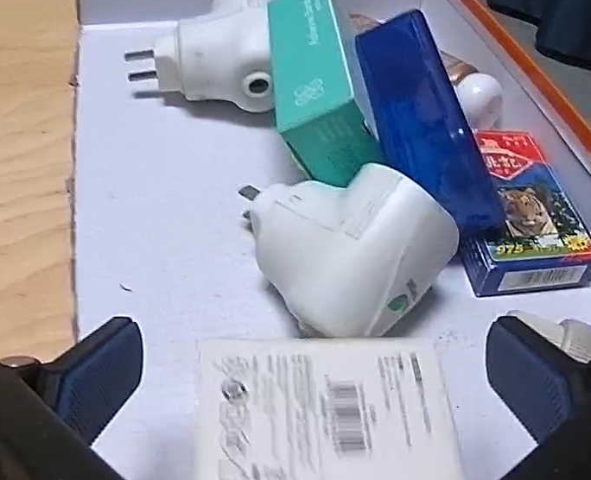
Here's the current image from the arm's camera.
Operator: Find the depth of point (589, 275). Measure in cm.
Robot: Approx. 26.2 cm.
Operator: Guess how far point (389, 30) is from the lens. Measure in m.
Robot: Approx. 0.263 m.
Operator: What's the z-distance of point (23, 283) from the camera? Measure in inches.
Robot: Approx. 9.3 in.
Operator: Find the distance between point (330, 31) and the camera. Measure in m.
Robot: Approx. 0.247 m.
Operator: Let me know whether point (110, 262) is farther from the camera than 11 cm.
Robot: Yes.
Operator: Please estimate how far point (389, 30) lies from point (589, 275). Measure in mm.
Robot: Approx. 138 mm.
